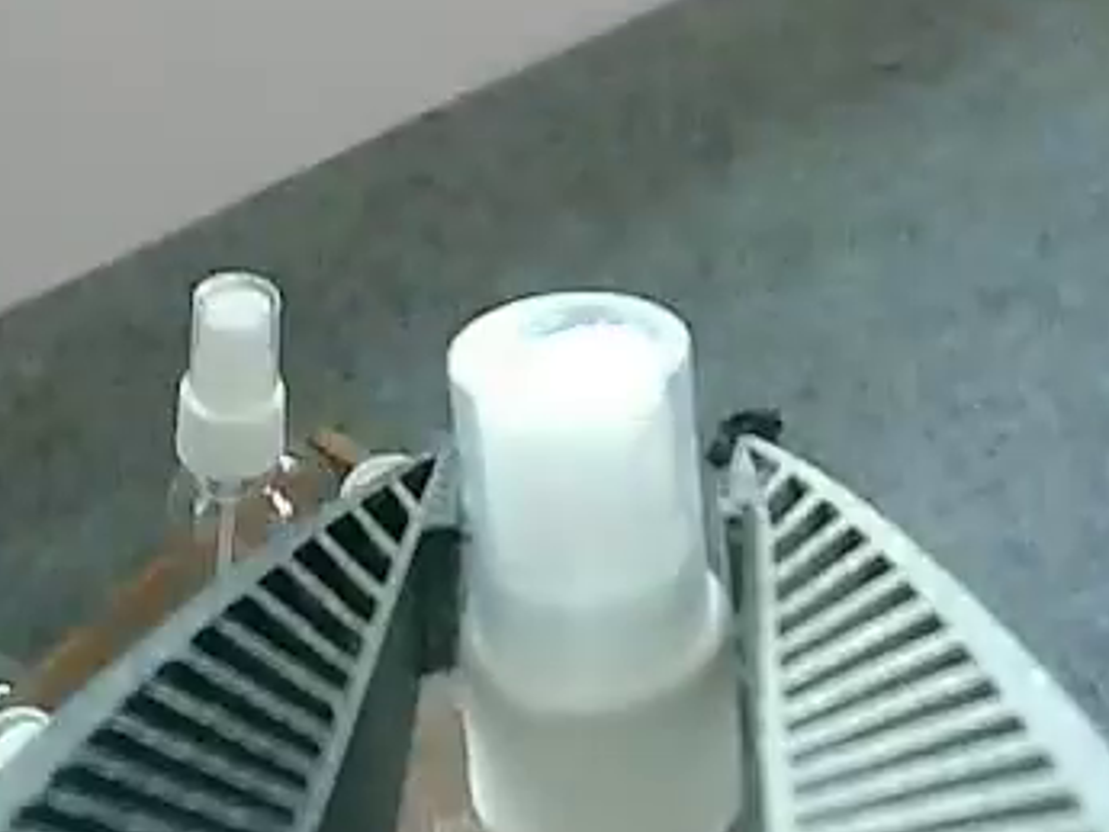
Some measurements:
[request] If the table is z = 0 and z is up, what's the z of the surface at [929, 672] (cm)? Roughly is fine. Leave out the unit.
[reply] 25
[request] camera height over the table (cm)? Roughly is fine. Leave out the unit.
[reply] 34
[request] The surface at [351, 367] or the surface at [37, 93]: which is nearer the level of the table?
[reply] surface at [351, 367]
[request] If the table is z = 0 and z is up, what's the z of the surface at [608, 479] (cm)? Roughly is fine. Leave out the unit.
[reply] 25
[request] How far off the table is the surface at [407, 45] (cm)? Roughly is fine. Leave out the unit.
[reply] 3
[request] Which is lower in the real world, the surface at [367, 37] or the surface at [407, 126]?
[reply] surface at [407, 126]
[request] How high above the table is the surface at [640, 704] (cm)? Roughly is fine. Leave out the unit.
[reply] 23
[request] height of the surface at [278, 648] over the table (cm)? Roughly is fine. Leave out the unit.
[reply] 25
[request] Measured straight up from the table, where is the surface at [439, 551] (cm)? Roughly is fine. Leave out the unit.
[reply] 24
